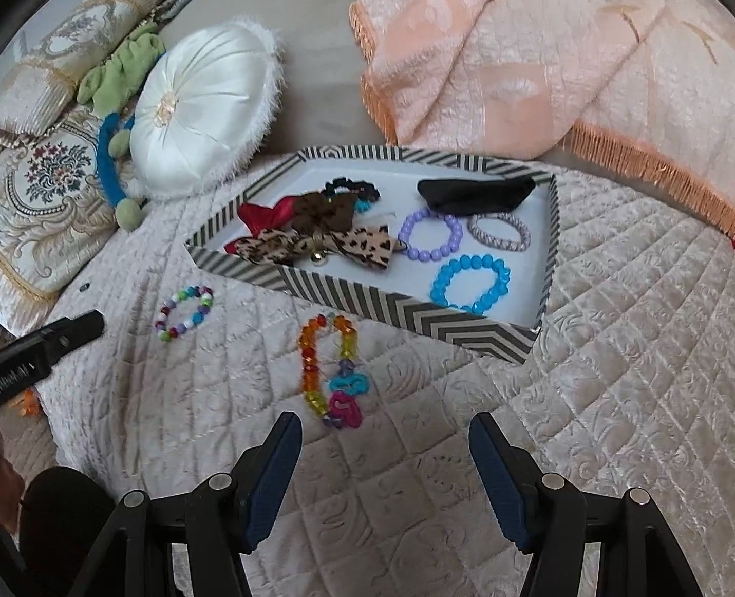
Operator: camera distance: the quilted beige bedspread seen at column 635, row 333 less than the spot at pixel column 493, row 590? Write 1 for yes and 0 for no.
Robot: 0
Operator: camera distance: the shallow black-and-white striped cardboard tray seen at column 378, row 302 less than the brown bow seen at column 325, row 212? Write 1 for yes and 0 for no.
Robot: 1
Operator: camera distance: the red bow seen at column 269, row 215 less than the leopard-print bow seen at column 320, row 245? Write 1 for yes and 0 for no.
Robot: 0
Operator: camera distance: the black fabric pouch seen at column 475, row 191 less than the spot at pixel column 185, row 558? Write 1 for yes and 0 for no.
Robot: 0
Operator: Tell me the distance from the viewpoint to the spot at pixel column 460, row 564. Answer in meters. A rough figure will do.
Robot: 0.11 m
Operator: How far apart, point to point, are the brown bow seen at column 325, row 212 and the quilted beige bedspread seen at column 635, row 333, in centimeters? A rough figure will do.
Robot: 27 cm
